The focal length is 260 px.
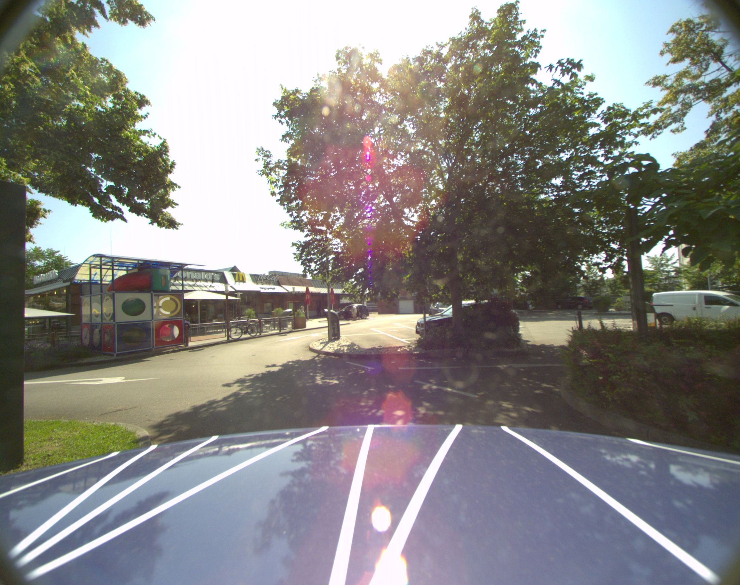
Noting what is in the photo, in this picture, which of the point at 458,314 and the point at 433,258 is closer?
the point at 458,314

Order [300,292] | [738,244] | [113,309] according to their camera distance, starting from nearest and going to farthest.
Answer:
[738,244] → [113,309] → [300,292]

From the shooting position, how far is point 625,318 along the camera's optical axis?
782 inches

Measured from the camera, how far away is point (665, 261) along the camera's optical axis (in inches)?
130

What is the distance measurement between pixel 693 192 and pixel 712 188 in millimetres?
156

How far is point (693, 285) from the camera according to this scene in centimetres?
2853

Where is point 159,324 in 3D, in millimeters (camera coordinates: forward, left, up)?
(11326, 9227, -1259)

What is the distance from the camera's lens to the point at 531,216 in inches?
264

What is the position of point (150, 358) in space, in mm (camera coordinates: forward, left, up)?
(10473, 8896, -2536)

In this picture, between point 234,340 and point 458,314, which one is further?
point 234,340

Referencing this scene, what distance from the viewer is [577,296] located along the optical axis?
3366 cm

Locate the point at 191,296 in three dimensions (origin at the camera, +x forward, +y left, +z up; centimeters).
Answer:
(1763, 1217, -6)

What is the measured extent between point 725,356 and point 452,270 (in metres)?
5.65

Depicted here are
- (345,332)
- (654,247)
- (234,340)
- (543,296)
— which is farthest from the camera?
(543,296)

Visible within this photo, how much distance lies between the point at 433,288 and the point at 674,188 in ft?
23.5

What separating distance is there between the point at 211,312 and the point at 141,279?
43.0 ft

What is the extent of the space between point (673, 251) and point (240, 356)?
11.5 m

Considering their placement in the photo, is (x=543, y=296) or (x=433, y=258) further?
(x=543, y=296)

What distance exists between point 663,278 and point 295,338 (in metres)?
39.7

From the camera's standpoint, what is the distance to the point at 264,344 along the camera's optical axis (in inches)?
511

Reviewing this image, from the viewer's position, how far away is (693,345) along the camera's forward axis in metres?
4.83

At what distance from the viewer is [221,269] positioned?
2716 centimetres

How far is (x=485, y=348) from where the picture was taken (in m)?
8.71
